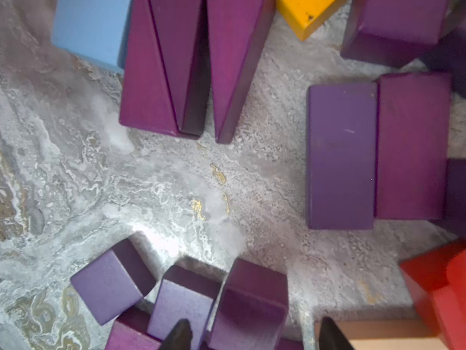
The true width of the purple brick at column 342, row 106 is 3.0 cm.
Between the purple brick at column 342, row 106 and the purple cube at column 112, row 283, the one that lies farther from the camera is the purple cube.
